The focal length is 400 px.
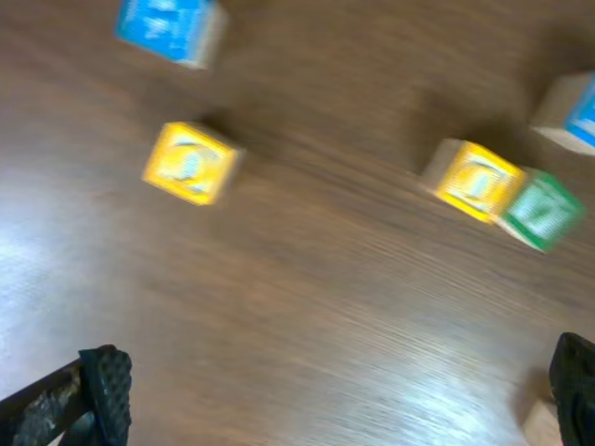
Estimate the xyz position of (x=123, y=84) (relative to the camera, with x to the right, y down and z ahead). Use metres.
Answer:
(-0.089, -0.071, 0.213)

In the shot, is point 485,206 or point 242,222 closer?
point 485,206

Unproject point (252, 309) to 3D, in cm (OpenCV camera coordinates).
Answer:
(-2.6, 5.1, 24.3)

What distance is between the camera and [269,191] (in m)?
0.224

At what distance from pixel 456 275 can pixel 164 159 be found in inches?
6.78

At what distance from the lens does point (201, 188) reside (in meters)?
0.194

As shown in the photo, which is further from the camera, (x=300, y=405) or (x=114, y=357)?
(x=300, y=405)

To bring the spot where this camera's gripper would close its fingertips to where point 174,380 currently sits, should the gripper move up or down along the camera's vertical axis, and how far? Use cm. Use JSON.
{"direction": "down", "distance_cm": 6.5}

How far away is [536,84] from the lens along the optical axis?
204 millimetres

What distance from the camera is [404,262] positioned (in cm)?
23.1

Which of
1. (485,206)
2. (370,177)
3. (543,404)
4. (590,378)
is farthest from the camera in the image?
(543,404)

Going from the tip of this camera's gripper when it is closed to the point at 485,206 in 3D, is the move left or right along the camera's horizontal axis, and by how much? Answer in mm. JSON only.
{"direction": "right", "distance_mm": 86}

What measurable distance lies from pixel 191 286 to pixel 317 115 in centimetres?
12.2

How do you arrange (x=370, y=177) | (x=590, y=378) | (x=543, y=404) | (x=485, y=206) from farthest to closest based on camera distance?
1. (x=543, y=404)
2. (x=370, y=177)
3. (x=485, y=206)
4. (x=590, y=378)

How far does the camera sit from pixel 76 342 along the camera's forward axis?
0.253 metres

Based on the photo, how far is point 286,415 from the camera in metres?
0.261

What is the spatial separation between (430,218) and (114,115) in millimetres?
179

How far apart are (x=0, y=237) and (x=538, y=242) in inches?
11.45

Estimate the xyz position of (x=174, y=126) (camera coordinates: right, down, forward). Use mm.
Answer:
(-56, -44, 188)

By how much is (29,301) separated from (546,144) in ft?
1.014

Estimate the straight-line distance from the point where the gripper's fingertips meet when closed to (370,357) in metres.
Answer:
0.166

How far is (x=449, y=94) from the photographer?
207 mm

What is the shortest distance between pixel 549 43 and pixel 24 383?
36.3 centimetres

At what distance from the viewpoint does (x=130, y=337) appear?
0.250m

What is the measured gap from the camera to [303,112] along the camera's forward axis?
0.213 metres

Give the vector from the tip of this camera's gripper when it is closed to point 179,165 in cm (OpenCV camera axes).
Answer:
(-6.1, -6.1, 9.6)
